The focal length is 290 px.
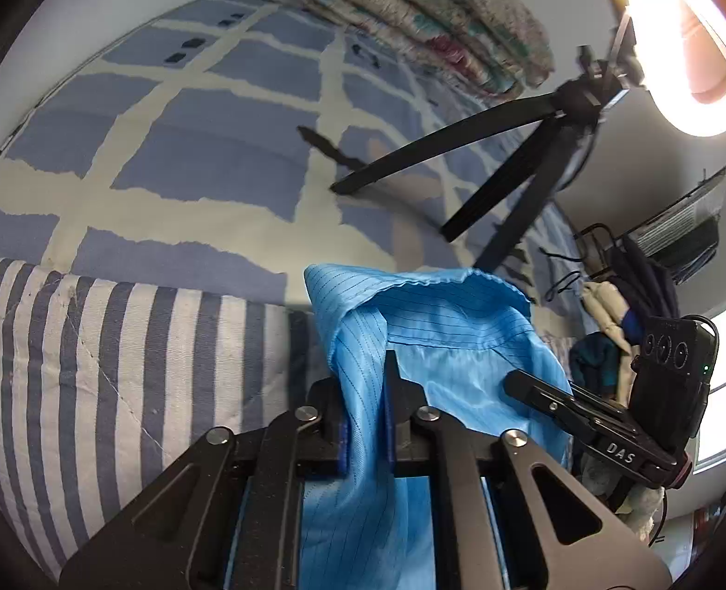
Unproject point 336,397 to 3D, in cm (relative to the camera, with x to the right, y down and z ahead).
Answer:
(-0.9, 3.4, 9.0)

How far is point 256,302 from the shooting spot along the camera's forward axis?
0.127 metres

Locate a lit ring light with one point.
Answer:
[679,61]

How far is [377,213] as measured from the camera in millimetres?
212

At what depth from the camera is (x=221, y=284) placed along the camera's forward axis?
4.81 inches

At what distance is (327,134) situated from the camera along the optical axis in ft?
0.723

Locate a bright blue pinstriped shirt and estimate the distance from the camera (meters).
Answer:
[438,335], 0.155 meters

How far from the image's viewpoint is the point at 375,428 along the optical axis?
0.088 meters

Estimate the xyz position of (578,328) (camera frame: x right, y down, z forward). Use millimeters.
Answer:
(368, 60, 388)

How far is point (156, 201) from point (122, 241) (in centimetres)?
3.3

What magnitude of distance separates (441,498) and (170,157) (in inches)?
8.24

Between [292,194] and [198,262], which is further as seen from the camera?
[292,194]

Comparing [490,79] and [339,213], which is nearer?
[339,213]

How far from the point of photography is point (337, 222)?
18.5 centimetres

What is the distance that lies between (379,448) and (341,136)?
9.55 inches

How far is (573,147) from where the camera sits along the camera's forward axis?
0.115 metres

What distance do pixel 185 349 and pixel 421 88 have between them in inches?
21.80

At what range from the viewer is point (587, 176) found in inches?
52.12

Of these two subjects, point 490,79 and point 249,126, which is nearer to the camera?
point 249,126

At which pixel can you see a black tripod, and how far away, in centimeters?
(512, 177), 17.3 centimeters

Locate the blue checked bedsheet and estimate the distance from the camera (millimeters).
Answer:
(202,154), 149 millimeters
